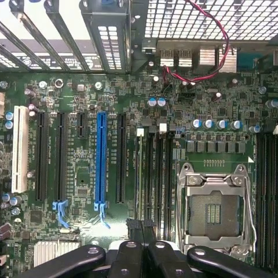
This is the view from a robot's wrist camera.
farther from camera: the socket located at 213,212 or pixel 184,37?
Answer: socket located at 213,212
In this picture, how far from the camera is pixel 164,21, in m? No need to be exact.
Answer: 0.18
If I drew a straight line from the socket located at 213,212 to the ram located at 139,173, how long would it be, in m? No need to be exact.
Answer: 0.09
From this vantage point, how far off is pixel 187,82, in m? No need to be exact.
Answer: 0.23
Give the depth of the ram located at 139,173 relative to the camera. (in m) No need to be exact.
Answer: 0.24
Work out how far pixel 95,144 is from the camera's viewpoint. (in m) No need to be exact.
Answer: 0.24
